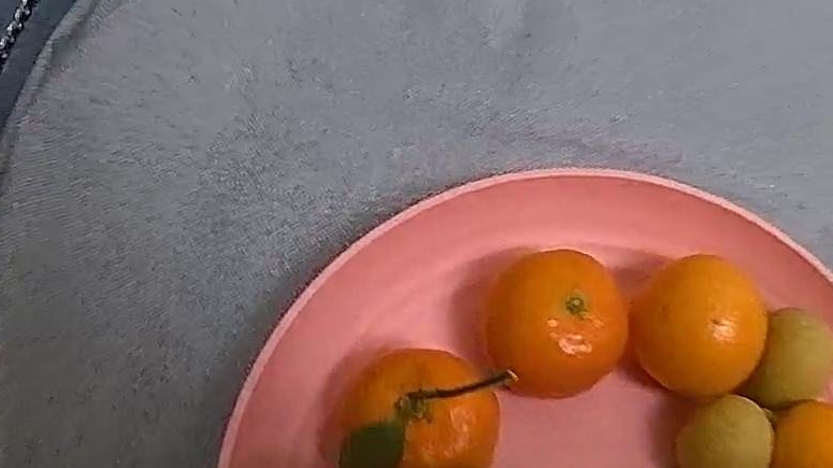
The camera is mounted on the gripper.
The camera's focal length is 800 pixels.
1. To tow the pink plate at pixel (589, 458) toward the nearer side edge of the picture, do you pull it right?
Yes.
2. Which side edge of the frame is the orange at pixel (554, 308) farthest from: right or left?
Left.
